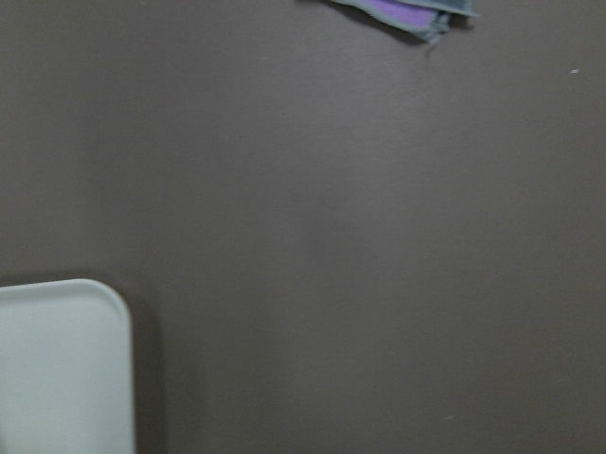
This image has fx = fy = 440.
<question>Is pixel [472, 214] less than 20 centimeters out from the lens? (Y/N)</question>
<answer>N.</answer>
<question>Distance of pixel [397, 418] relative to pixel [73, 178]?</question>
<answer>approx 27.6 centimeters</answer>
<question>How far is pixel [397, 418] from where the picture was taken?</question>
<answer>Maybe 28.6 centimeters.</answer>
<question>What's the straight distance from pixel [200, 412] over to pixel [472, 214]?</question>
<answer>Approximately 22.7 centimeters.</answer>
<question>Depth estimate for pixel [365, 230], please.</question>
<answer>Its depth is about 30.2 centimeters.</answer>
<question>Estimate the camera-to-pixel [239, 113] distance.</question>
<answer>Roughly 31.4 centimeters.</answer>
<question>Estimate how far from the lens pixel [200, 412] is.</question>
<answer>That's 28.8 centimeters.</answer>
